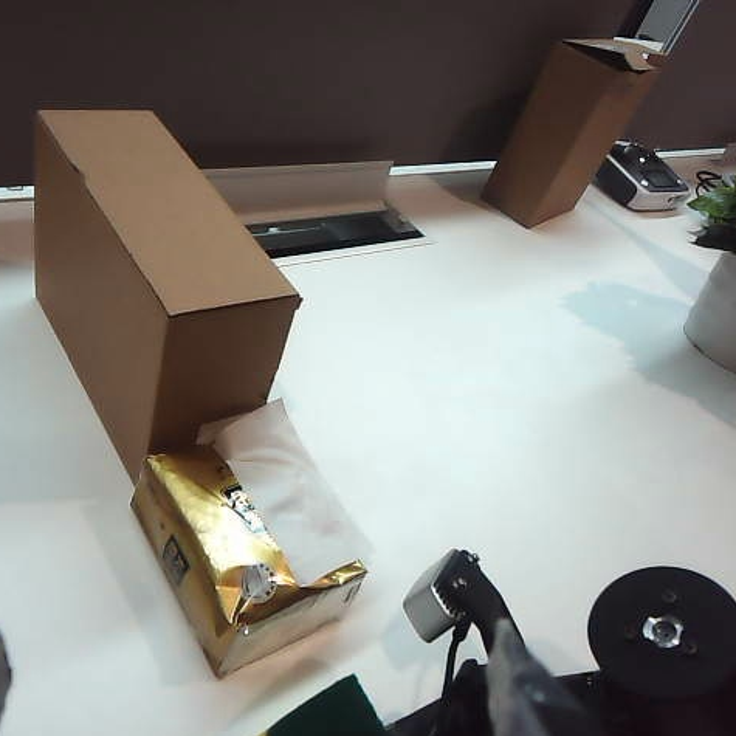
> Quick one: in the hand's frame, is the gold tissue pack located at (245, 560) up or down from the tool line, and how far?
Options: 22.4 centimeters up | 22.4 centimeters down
22.4 centimeters down
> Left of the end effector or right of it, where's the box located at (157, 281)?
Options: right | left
left
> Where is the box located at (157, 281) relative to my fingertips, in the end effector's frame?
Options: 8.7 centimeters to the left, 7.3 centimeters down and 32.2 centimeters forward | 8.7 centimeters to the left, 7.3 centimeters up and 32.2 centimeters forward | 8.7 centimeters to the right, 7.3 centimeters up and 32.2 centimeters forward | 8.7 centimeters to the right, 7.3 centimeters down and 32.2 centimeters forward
8.7 centimeters to the left, 7.3 centimeters down and 32.2 centimeters forward
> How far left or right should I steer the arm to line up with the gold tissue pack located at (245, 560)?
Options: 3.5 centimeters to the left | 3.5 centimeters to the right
3.5 centimeters to the left
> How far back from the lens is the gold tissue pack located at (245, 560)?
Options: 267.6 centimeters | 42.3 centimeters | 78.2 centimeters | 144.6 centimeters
42.3 centimeters
